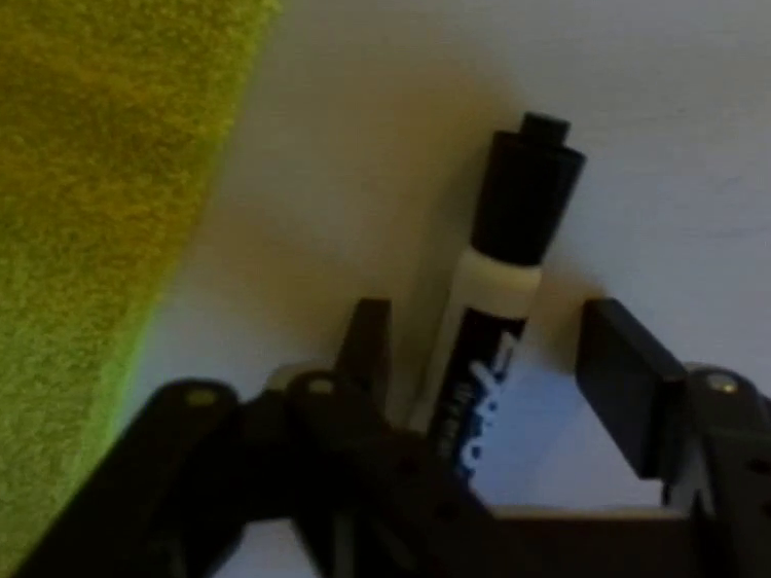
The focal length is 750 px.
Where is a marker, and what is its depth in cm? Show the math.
Location: (534, 168)
Opposite edges: (453, 278), (531, 305)
Size in pixels = √((531 − 453)² + (305 − 278)²) = 83 px
True size ≈ 1.7 cm
Distance = focal length × true size / size in pixels = 750 × 1.7 / 83 = 15.4 cm
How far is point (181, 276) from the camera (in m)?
0.161
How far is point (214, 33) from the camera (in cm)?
14.4
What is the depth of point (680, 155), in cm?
15.7
